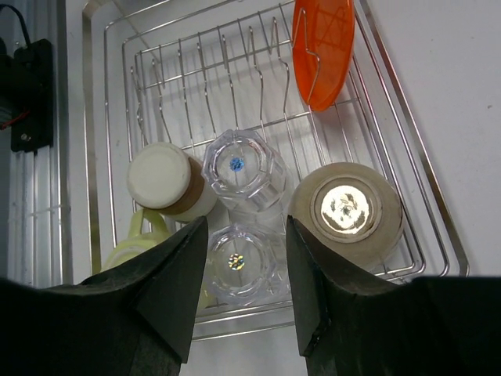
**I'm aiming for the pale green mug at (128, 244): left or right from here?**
Left, as far as I can tell.

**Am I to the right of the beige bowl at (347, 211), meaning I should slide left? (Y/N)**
N

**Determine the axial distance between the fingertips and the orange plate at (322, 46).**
22.8cm.

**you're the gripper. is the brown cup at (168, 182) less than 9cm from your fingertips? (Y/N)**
N

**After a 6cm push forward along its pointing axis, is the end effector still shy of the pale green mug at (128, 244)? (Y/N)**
N

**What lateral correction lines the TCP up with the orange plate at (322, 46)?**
Maybe 7.1cm right.

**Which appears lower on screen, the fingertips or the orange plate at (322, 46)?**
In the 2D image, the fingertips appear lower than the orange plate at (322, 46).

